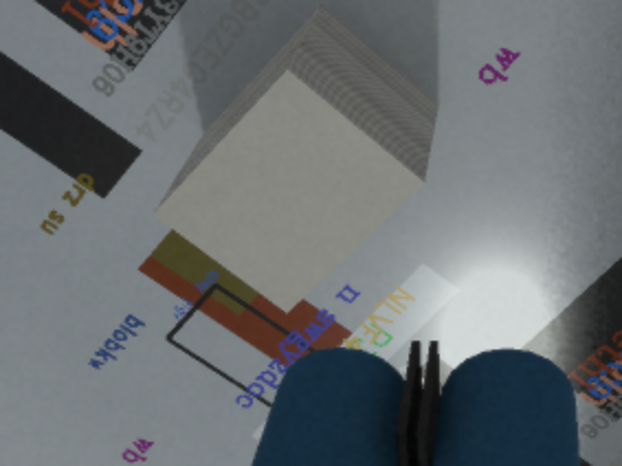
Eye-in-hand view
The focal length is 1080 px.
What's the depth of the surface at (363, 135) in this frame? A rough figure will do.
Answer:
235 millimetres
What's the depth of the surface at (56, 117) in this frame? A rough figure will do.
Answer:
296 millimetres
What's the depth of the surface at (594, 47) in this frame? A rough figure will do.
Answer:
258 millimetres
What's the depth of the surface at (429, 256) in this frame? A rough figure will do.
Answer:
298 millimetres
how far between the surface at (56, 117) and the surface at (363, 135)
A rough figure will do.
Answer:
98 millimetres
